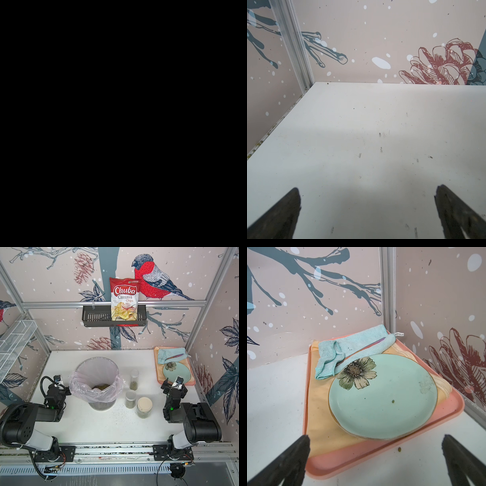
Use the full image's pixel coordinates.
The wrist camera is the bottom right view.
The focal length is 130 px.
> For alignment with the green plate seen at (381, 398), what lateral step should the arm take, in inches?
right 0.4in
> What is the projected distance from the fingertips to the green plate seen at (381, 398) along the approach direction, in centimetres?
13.3cm
